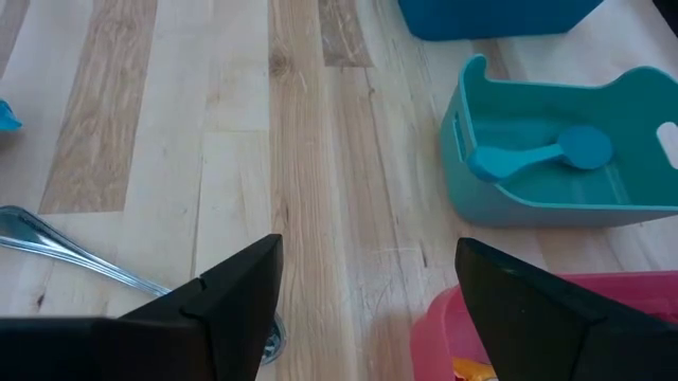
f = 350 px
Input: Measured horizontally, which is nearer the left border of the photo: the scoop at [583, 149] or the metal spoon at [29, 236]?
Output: the metal spoon
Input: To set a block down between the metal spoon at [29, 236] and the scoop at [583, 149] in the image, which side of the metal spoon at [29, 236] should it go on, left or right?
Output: right
